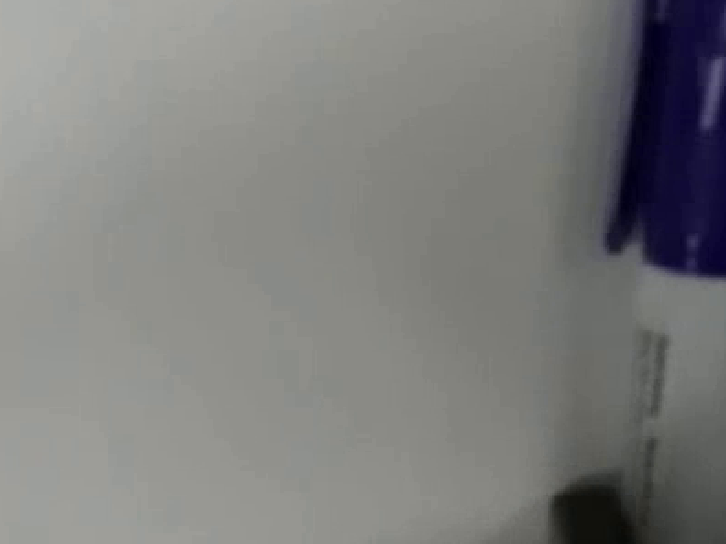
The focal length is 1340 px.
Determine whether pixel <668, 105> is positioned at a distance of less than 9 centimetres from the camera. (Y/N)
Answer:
N.
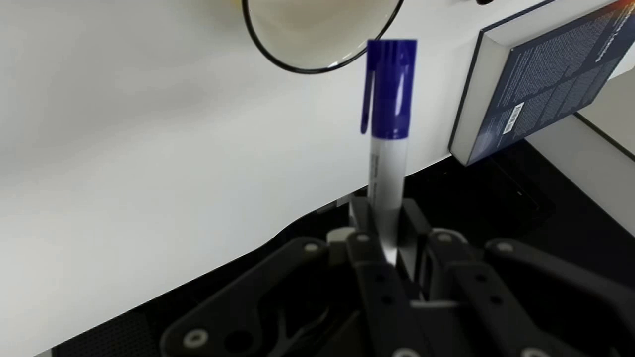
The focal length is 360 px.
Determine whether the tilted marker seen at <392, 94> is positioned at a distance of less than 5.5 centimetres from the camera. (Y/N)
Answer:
N.
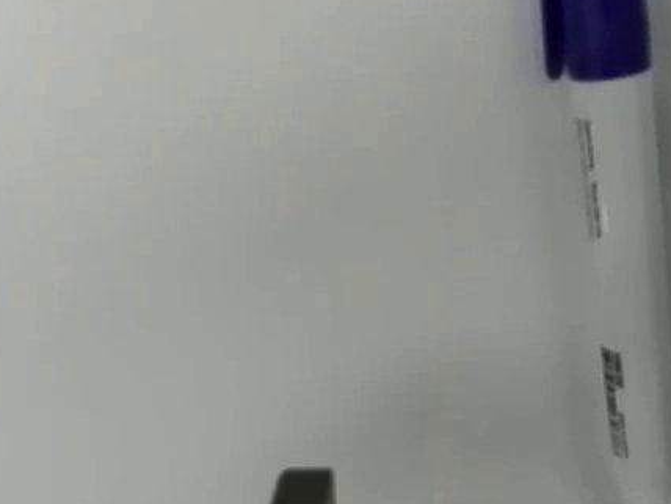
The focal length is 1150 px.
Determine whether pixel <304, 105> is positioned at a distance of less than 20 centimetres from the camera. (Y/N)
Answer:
N.
